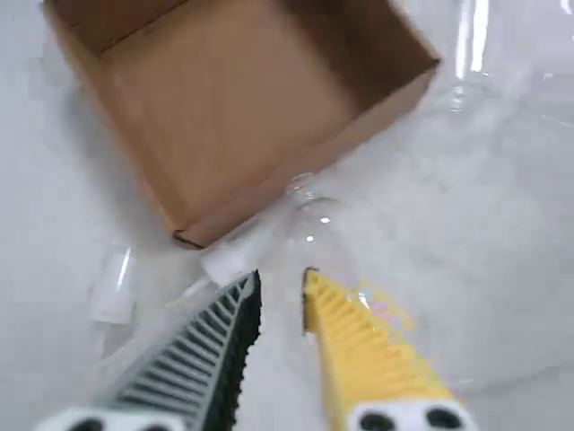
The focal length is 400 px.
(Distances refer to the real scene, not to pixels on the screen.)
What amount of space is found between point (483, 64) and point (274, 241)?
17.0cm

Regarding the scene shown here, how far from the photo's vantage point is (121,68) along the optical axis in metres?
0.271

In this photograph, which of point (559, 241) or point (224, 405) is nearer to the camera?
point (224, 405)

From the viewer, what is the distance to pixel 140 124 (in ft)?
0.856

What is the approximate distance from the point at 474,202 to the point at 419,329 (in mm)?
80

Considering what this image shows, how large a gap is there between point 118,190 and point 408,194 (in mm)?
178

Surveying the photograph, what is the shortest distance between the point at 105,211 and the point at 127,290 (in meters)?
0.056

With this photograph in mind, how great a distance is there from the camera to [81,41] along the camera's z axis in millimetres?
252

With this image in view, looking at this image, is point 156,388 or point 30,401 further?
point 30,401

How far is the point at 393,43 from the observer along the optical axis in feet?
0.714

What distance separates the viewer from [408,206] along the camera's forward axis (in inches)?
9.35

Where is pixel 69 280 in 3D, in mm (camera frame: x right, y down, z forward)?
(-132, 38, 245)

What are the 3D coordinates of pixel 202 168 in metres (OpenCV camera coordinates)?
(-0.053, -0.030, 0.251)

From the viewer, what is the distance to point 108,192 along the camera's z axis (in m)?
0.254

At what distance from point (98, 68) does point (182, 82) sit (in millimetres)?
51

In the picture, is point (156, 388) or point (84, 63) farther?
point (84, 63)

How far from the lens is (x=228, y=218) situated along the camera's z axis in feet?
0.724

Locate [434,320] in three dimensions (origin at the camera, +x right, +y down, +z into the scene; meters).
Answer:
(0.080, 0.057, 0.223)

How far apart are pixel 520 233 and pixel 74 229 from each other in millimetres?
263

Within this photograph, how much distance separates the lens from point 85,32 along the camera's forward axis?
0.250 metres

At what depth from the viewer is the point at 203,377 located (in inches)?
3.40
